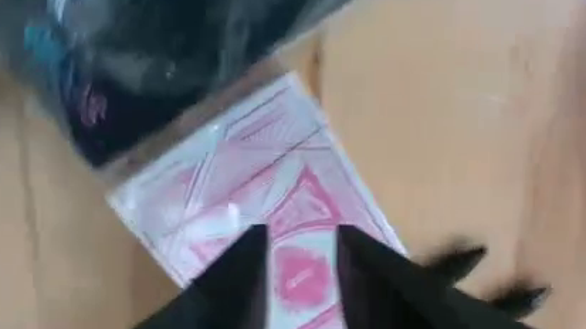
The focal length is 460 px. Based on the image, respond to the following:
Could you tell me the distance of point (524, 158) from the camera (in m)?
0.17

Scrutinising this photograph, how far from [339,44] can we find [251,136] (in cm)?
4.5

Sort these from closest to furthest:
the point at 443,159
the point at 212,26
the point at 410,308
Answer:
the point at 410,308 < the point at 212,26 < the point at 443,159

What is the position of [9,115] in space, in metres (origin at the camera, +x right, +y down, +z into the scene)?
(-0.088, -0.015, 0.138)

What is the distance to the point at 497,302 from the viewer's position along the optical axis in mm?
190

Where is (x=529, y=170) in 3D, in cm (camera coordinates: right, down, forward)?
(8.9, 0.2, 17.7)

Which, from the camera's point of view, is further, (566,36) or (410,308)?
(566,36)

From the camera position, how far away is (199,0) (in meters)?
0.14

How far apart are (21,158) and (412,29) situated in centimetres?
13.4

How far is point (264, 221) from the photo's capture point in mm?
142

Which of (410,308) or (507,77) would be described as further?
(507,77)

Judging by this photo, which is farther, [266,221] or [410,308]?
[266,221]

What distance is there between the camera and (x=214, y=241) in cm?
14.0

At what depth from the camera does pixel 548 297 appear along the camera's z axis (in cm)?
19.4

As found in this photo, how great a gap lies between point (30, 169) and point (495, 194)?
0.17m

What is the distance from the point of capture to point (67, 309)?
0.16m

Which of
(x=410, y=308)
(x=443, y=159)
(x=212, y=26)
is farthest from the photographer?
(x=443, y=159)

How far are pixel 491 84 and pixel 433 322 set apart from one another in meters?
0.12

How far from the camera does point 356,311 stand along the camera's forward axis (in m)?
0.09

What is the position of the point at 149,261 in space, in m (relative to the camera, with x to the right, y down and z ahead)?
(-0.050, 0.034, 0.159)

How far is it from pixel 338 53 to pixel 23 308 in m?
0.14

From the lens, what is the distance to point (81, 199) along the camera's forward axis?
0.15 m
